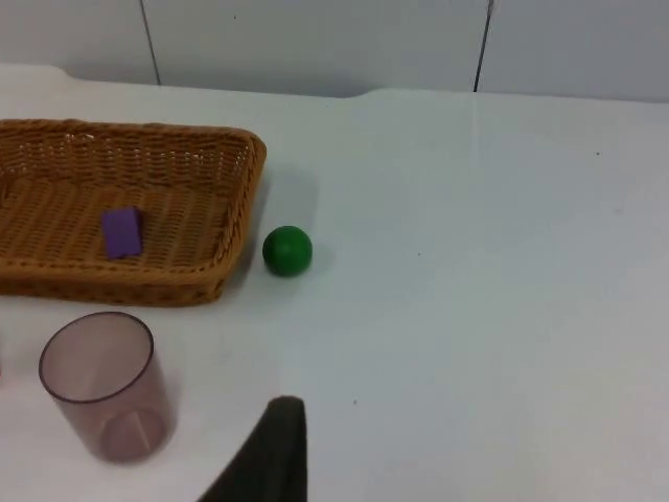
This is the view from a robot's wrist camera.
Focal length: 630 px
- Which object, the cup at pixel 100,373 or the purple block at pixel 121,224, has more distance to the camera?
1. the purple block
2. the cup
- 1
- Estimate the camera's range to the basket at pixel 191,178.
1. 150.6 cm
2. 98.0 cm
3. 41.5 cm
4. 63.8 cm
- 4
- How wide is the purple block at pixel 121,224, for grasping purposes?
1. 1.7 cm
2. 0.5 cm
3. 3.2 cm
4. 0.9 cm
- 3
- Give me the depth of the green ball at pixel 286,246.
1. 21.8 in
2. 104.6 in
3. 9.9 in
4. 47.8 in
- 1
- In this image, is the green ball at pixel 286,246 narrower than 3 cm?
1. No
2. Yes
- 1
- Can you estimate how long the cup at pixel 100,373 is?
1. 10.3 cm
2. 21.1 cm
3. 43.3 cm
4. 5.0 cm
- 1
